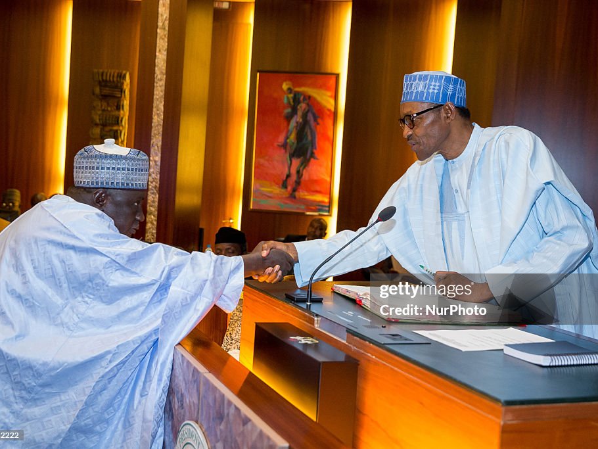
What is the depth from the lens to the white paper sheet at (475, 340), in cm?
185.4
